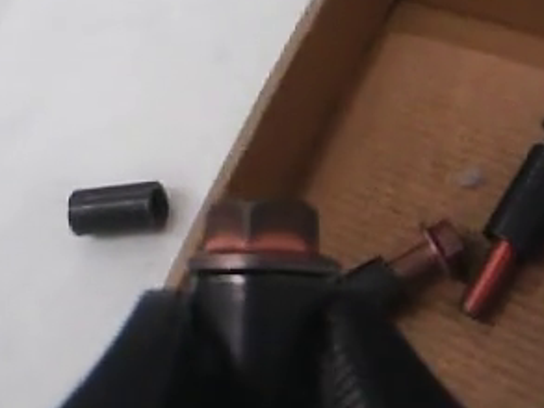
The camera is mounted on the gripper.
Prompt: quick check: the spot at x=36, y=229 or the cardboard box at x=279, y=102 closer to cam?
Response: The cardboard box at x=279, y=102.

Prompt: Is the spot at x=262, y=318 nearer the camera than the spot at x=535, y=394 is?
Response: Yep.

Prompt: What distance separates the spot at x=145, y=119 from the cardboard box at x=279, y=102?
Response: 8.2 centimetres.

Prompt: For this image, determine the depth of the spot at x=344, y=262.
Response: 31.8 centimetres.

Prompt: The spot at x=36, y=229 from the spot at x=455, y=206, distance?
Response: 16.7 centimetres.

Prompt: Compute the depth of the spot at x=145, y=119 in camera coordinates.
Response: 37.0 centimetres.

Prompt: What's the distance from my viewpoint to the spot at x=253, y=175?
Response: 30.7 centimetres.

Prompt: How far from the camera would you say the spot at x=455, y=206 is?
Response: 31.3 centimetres.

